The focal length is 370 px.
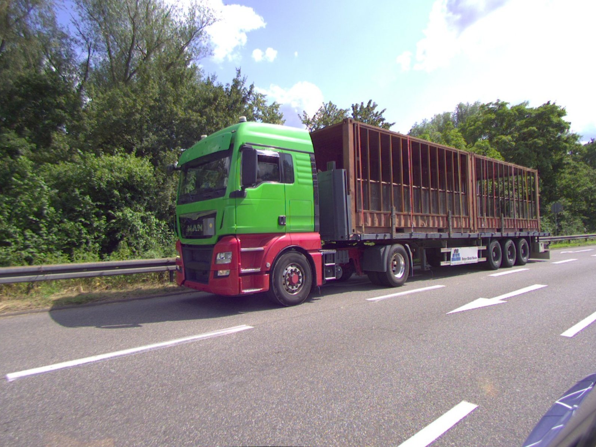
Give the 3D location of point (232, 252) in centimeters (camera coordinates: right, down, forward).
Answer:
(-121, 51, 667)

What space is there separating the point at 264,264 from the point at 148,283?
12.0 feet

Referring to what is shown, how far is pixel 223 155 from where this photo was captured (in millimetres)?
7103

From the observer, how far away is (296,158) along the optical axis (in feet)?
24.4

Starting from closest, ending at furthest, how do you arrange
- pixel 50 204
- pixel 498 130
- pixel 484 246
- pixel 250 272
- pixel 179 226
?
pixel 250 272 → pixel 179 226 → pixel 50 204 → pixel 484 246 → pixel 498 130

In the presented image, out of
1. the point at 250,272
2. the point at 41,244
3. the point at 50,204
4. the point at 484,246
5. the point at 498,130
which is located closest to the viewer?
the point at 250,272

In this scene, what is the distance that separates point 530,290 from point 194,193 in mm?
7739

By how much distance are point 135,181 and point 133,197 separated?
0.71 m

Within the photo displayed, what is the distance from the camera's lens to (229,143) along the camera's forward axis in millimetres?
6540

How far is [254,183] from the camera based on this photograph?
639 cm

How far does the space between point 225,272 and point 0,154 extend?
51.2 feet

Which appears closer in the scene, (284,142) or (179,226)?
(284,142)

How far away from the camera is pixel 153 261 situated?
8679mm

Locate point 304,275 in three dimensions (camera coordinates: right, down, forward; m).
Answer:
(0.12, 1.00, 7.39)

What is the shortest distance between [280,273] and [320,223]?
5.59 ft

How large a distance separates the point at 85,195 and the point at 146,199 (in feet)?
8.20

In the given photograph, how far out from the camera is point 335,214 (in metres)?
8.44

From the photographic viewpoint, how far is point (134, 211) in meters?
12.5

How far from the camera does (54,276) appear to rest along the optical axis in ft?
23.9

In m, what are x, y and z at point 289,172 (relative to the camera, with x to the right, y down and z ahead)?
(-0.17, -0.95, 7.13)

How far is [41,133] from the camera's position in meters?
18.4

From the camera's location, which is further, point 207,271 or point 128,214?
point 128,214

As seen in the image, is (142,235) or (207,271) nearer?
(207,271)
